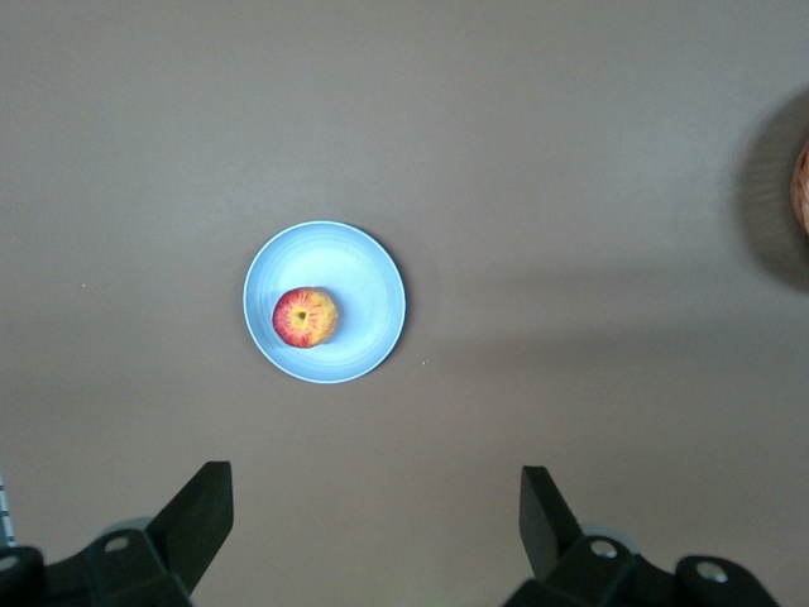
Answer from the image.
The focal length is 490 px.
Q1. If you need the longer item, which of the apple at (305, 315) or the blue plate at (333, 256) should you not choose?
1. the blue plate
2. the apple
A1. 2.

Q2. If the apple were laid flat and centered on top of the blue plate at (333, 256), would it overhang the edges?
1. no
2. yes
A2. 1.

